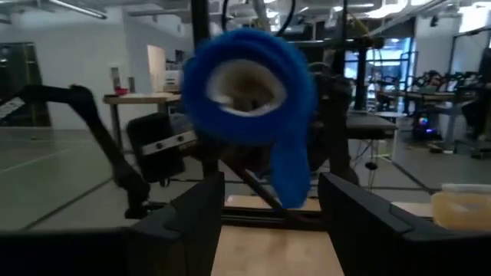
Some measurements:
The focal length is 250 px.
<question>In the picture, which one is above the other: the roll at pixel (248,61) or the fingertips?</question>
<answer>The roll at pixel (248,61) appears above the fingertips in the picture.</answer>
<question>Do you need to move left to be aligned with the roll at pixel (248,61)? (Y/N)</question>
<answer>Y</answer>
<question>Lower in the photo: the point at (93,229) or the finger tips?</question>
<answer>The point at (93,229) is lower in the photo.</answer>
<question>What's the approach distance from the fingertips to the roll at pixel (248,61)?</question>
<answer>The roll at pixel (248,61) is 0.9 centimetres ahead.</answer>
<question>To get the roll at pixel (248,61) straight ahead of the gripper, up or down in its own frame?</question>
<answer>You'd move up.</answer>
